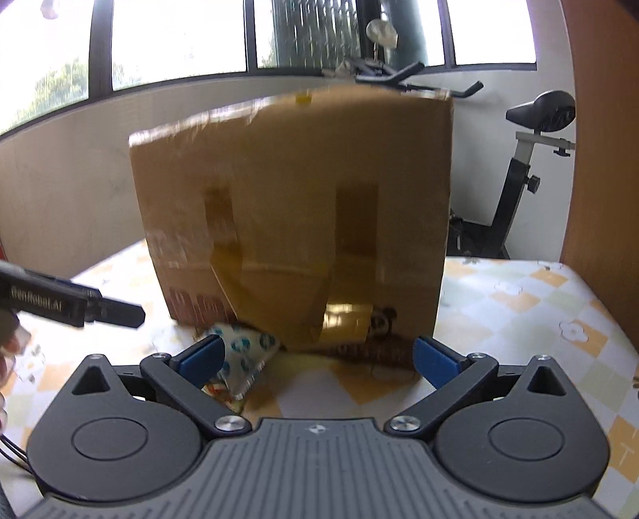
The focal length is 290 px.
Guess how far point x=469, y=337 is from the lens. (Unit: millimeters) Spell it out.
Two hundred seventy-five millimetres
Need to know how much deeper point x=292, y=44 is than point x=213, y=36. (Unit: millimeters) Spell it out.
Two hundred fifty-nine millimetres
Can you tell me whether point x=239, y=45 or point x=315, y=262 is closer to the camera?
Point x=315, y=262
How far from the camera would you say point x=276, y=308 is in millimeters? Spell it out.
Two hundred fifty-nine millimetres
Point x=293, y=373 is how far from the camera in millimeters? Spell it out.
Two hundred fifty-seven millimetres
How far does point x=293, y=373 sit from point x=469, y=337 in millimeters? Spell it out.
One hundred eighty-two millimetres
